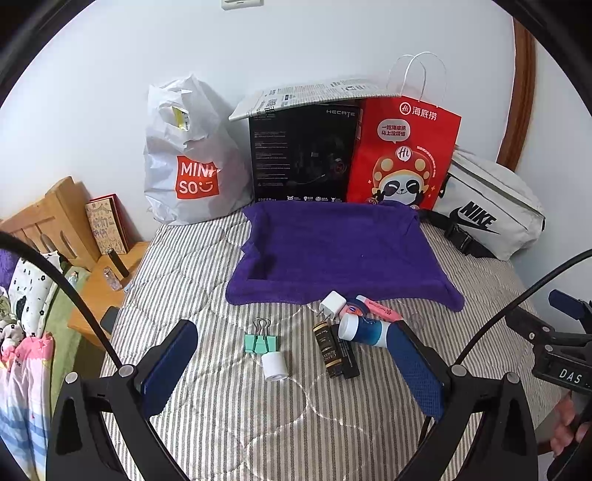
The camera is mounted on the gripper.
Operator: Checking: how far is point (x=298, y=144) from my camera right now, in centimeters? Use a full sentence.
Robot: The distance between the lens and point (x=298, y=144) is 40.7 cm.
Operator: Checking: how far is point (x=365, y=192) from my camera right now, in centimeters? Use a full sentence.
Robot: The distance between the lens and point (x=365, y=192) is 46.3 cm.
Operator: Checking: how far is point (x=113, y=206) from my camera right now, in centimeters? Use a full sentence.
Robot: The distance between the lens and point (x=113, y=206) is 56.3 cm.
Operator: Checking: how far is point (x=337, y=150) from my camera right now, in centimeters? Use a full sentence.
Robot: The distance between the lens and point (x=337, y=150) is 41.6 cm.
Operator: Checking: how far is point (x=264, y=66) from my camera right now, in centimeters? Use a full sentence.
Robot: The distance between the lens and point (x=264, y=66) is 36.0 cm.
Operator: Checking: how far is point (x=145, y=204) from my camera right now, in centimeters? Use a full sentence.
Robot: The distance between the lens and point (x=145, y=204) is 60.1 cm.
